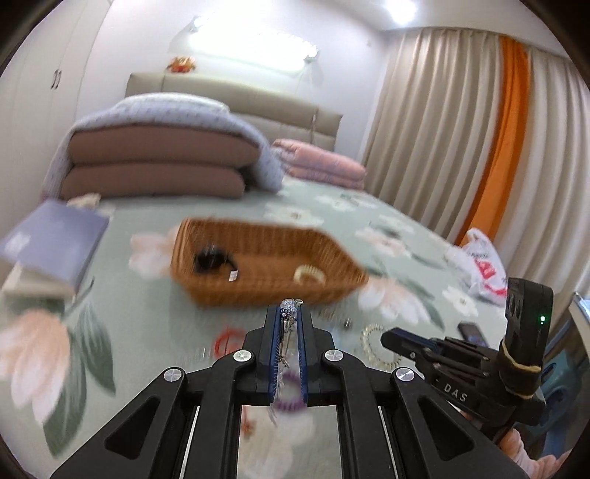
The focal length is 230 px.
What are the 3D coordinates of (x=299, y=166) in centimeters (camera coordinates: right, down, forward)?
(5.7, -54.1, 136.7)

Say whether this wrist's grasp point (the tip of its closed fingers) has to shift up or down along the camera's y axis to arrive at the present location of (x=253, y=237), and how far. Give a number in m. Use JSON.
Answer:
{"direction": "up", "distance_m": 0.062}

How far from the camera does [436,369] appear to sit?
124 mm

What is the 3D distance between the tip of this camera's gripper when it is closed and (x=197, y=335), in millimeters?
176

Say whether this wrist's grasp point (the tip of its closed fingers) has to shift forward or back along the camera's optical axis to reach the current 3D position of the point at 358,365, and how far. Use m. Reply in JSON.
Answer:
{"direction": "back", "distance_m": 0.056}

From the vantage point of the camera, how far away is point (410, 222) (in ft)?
3.938

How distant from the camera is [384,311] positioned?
384 mm

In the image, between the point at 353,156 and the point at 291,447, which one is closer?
the point at 291,447

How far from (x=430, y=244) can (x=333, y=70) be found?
6.385ft

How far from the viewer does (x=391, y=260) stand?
602mm

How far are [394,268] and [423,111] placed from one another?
74.86 inches

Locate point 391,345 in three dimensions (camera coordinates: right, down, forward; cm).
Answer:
(9.4, 8.7, 18.6)

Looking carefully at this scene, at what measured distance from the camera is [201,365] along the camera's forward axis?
0.702 feet

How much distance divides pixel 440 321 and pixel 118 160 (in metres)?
0.910

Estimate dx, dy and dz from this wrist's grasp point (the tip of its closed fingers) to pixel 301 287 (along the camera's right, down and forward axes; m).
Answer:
(0.014, 0.010, 0.156)

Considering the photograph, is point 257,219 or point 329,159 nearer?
point 257,219

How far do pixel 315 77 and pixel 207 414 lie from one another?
7.816ft

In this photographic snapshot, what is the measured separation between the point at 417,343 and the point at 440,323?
0.309m

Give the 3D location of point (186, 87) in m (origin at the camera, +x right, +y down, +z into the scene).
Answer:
(-0.747, -1.185, 1.194)

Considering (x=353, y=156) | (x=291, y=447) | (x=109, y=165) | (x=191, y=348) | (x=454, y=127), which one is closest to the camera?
(x=291, y=447)

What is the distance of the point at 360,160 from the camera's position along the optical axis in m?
2.342

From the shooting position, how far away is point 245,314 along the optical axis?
0.302 m

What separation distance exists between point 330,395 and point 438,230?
1.936 meters

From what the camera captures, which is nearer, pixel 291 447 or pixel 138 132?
pixel 291 447

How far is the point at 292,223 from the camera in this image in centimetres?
65.8

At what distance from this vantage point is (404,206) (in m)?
1.855

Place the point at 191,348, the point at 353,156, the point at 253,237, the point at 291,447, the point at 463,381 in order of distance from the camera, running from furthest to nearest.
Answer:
the point at 353,156 > the point at 253,237 > the point at 191,348 > the point at 291,447 > the point at 463,381
